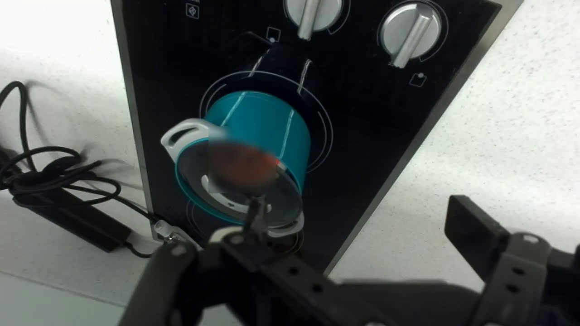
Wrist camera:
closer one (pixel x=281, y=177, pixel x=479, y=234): pixel x=479, y=234
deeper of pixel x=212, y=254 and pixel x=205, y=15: pixel x=205, y=15
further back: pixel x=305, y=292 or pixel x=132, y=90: pixel x=132, y=90
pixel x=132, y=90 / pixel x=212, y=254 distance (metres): 0.285
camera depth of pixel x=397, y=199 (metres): 0.386
